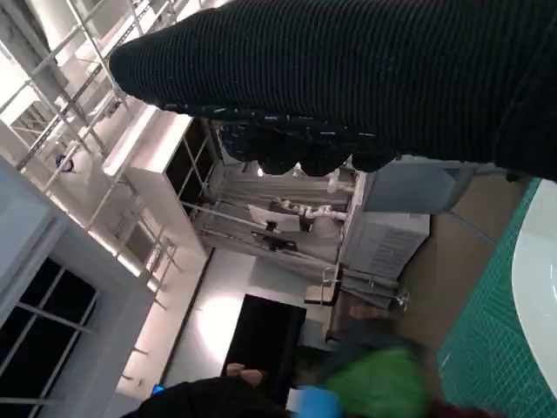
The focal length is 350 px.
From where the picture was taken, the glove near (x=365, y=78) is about 6.9 centimetres away.
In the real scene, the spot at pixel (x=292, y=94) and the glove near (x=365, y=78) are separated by 1.5 centimetres, point to point.
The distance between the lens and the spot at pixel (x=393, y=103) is 6.9 centimetres.
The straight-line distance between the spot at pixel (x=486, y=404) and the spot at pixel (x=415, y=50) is 46.8 centimetres.
